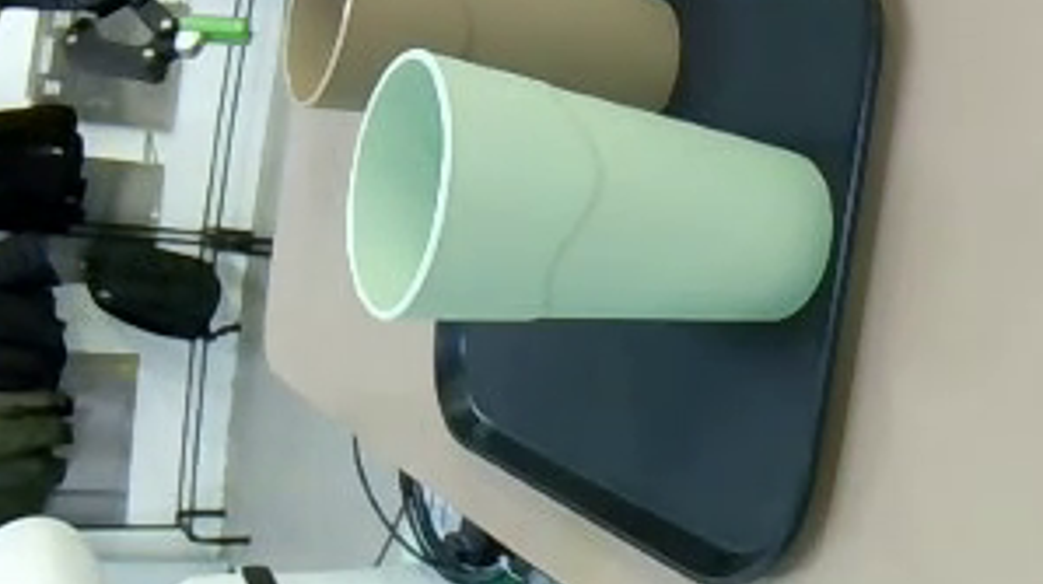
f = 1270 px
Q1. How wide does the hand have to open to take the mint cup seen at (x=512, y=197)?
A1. 7.2 centimeters.

